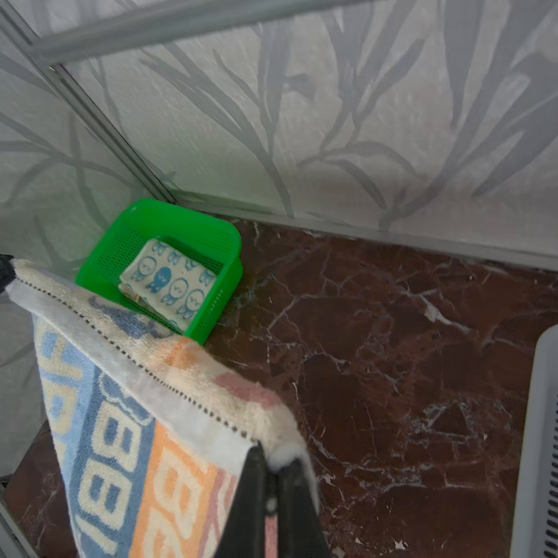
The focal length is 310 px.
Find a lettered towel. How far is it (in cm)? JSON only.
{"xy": [165, 277], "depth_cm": 69.5}
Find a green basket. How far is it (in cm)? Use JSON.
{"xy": [200, 235], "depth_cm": 69.1}
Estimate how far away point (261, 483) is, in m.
0.076
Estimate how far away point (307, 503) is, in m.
0.069
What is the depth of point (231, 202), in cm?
78.0
